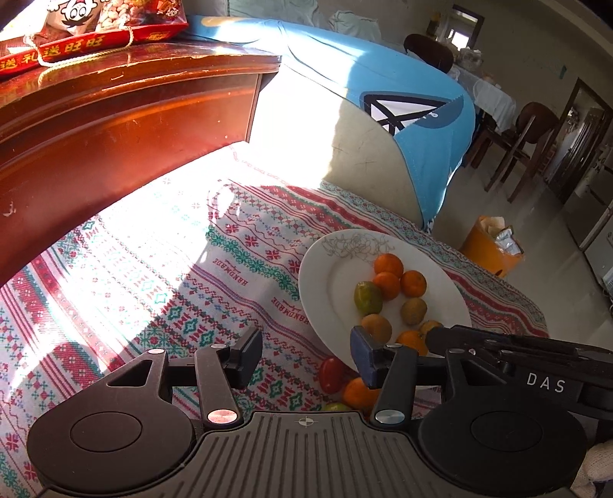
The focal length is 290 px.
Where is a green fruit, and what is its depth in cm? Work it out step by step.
Location: (367, 294)
Endpoints: (354, 300), (382, 295)
Span in the image = sqrt((382 - 354)^2 + (300 - 295)^2) = 28 px
Physical span: about 2.7 cm
Depth = focal length * physical span / span in the image = 290 * 2.7 / 28 = 28.0 cm
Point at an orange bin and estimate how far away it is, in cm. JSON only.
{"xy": [479, 248], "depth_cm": 71.2}
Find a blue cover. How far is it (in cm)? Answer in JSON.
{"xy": [375, 76], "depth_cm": 31.1}
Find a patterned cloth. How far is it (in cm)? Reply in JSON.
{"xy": [194, 258], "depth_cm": 26.1}
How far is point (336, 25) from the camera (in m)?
0.750
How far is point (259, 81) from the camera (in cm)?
37.2
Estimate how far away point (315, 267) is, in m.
0.285
